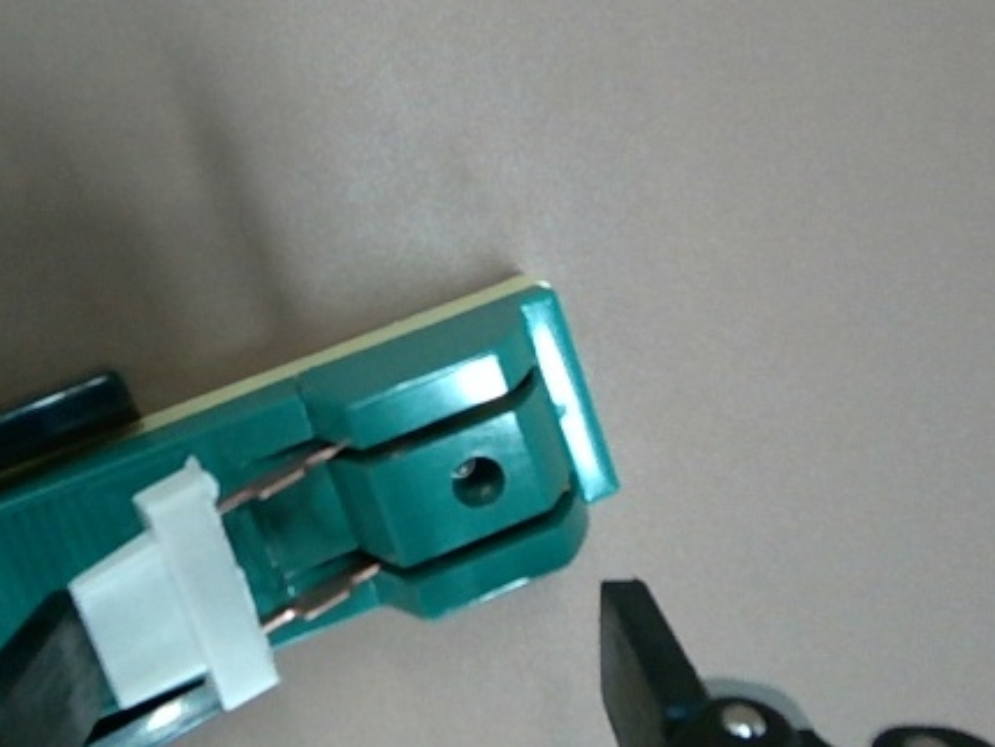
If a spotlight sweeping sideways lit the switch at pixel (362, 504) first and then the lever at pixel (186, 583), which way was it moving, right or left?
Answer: left
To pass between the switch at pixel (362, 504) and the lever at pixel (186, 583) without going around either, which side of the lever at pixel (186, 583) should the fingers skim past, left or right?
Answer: right
